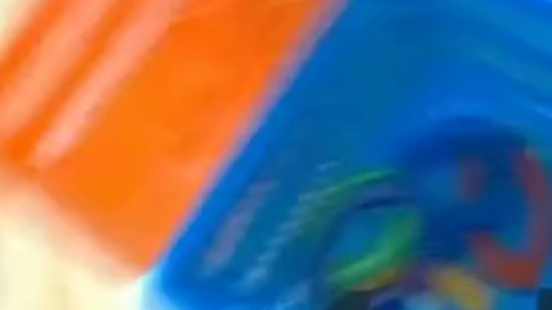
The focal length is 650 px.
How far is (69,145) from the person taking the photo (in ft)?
0.986

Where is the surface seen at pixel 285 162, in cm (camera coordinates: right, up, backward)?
(0.4, -0.3, -22.9)

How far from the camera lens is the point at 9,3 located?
0.598 meters

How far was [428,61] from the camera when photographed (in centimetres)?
24.2

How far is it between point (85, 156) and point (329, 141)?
0.119 m

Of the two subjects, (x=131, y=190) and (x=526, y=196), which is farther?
(x=131, y=190)

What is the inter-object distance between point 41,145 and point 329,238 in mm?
136

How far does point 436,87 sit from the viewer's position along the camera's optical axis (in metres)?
0.241

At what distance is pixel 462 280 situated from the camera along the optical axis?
21.4 centimetres

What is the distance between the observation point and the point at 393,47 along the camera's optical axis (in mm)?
240

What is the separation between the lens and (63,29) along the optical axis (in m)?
0.294

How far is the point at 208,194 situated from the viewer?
223 mm

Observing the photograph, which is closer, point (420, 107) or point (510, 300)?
point (510, 300)

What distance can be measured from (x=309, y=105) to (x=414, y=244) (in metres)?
0.061

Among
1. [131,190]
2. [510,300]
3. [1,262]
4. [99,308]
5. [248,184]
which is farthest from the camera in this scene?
[1,262]

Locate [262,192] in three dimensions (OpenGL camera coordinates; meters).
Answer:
(-0.004, -0.013, -0.227)

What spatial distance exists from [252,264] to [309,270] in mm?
20

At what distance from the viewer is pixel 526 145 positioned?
221 mm

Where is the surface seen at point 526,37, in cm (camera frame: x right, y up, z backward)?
(8.4, 4.0, -21.2)

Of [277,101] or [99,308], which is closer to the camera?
[277,101]

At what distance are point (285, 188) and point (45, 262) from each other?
0.318 m

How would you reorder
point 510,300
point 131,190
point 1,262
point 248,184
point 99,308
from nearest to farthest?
1. point 510,300
2. point 248,184
3. point 131,190
4. point 99,308
5. point 1,262

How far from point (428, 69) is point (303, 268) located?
0.286 ft
